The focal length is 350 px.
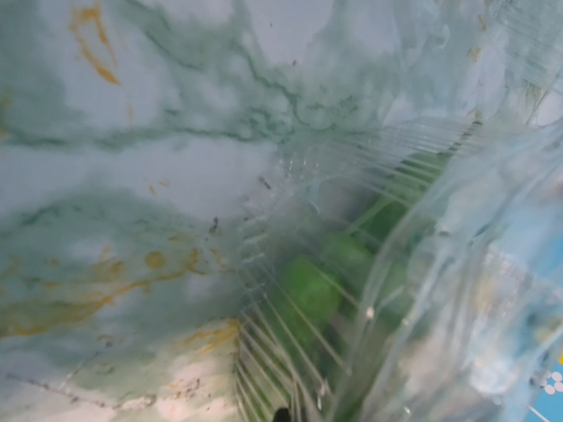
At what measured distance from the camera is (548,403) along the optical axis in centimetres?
57.3

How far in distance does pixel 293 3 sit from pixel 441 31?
79mm

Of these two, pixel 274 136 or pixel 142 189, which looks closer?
pixel 142 189

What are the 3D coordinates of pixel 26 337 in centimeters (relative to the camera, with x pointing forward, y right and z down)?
(7.2, -5.3, 2.5)

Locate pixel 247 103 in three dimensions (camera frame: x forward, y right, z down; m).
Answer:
(0.090, -0.008, -0.025)

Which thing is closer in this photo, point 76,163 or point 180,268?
point 76,163

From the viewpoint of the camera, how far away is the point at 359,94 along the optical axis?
119mm

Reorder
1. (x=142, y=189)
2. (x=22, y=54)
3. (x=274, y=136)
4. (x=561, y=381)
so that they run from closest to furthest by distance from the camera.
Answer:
(x=22, y=54)
(x=142, y=189)
(x=274, y=136)
(x=561, y=381)

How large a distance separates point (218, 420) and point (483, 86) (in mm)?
192

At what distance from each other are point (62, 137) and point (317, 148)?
71 millimetres

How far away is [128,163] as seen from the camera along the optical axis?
0.075 metres

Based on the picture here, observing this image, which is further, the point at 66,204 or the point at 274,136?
the point at 274,136

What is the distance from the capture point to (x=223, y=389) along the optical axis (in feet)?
0.408

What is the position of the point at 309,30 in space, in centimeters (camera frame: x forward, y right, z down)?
(9.6, 0.8, -4.4)

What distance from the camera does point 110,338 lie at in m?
0.086

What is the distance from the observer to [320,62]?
10.2cm

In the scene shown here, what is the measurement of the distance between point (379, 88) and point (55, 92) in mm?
98

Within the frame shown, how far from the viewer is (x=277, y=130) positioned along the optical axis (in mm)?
100

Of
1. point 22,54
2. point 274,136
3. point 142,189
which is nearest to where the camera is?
point 22,54

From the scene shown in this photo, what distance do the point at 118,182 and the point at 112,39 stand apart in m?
0.025

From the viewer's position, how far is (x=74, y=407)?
0.085 meters

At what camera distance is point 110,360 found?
88 millimetres
